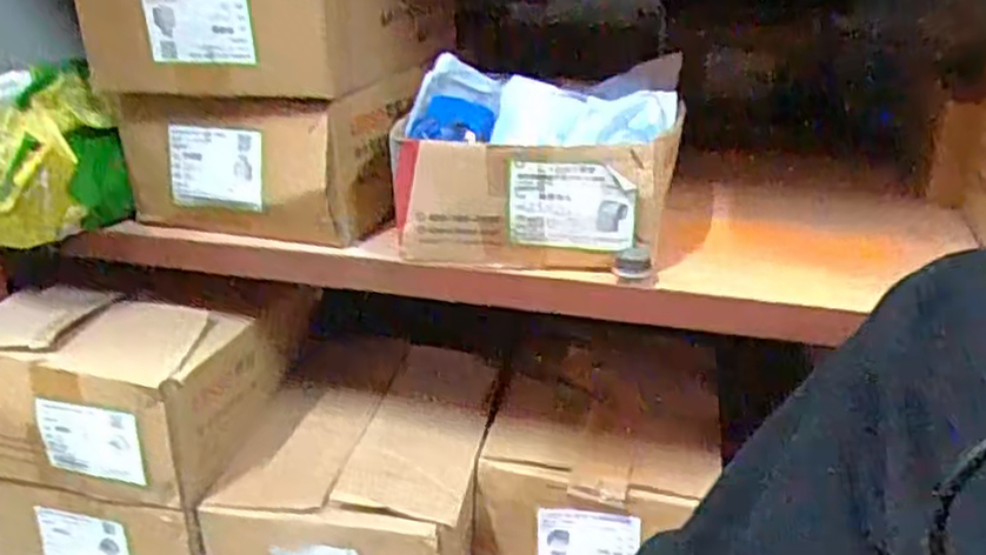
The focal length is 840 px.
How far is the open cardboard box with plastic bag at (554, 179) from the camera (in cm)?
66.6
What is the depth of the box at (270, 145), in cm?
73.9
